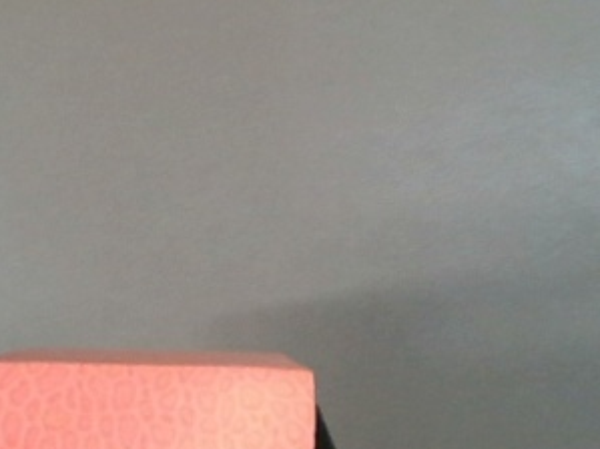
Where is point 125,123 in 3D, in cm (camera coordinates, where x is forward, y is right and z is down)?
(30.3, -7.0, -4.1)

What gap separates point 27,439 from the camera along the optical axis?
0.409 ft

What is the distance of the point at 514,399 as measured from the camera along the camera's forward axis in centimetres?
31.6

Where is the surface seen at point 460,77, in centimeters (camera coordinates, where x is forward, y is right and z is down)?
(32.1, 6.3, -6.0)

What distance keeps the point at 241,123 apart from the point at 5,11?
0.107 metres

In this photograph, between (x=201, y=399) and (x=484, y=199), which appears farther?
(x=484, y=199)

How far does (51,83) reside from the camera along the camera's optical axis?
30.0cm

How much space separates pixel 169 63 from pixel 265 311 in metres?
0.106

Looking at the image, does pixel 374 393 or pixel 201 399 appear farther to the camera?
pixel 374 393

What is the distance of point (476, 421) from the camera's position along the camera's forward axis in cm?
31.4

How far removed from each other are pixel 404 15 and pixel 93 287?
0.545 feet

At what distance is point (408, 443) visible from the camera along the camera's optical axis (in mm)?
310

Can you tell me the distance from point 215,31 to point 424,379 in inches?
6.28

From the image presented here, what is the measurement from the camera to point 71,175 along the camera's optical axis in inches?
11.77

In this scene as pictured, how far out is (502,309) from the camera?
12.50 inches

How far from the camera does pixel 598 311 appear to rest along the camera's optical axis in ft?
1.057

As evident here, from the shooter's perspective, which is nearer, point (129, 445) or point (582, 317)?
point (129, 445)

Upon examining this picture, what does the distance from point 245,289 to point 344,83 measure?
9.1 centimetres

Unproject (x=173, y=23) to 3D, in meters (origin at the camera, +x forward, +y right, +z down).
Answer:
(0.307, -0.051, -0.082)

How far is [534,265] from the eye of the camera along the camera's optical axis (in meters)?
0.320

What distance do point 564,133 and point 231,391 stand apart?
0.769 feet
